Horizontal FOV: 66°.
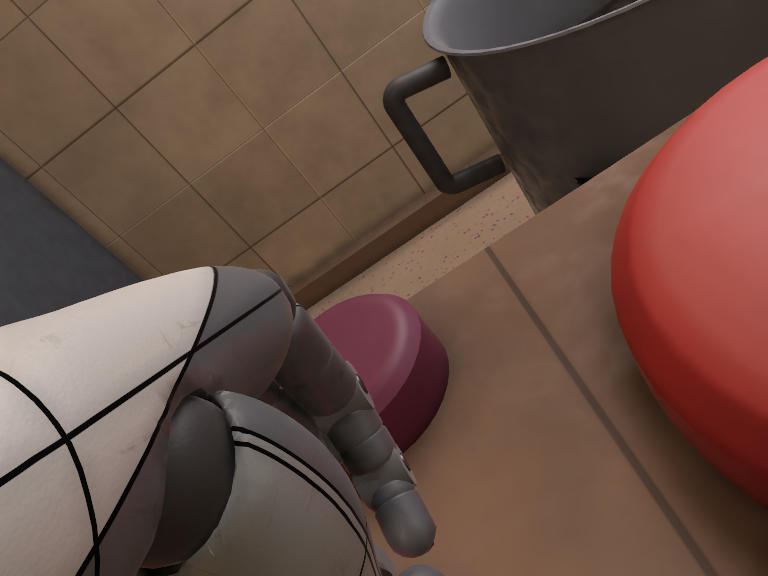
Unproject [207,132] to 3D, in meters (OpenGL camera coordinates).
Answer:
(-0.508, 0.447, -1.716)

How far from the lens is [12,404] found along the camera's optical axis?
6.3cm

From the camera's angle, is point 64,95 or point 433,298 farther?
point 64,95

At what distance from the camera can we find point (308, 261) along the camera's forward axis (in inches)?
79.09

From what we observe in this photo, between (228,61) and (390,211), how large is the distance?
669 millimetres

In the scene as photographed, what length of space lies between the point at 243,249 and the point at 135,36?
683 mm

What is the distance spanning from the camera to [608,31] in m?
0.69

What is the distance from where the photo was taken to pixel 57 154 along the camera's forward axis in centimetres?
167.0

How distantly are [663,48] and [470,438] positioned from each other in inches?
23.57

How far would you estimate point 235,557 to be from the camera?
0.268ft

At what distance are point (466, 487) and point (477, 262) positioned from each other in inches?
5.78

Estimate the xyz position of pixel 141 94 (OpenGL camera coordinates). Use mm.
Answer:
(-661, 528, -1628)

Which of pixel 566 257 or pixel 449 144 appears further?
pixel 449 144

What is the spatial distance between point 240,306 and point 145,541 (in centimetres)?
4.8

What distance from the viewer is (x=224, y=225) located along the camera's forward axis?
1881 mm

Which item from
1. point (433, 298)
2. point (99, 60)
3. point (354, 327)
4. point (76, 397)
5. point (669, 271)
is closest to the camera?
point (76, 397)

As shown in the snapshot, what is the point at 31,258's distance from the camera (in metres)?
1.51

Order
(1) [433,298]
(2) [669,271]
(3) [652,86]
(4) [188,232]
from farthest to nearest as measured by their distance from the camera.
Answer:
1. (4) [188,232]
2. (3) [652,86]
3. (1) [433,298]
4. (2) [669,271]

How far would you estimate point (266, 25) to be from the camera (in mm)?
1595

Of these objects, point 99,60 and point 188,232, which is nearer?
point 99,60

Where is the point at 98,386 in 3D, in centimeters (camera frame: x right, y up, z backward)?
(-3.4, -1.2, -7.1)

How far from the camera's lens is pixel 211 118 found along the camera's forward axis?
1.70 metres

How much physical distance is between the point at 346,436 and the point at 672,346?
118 millimetres
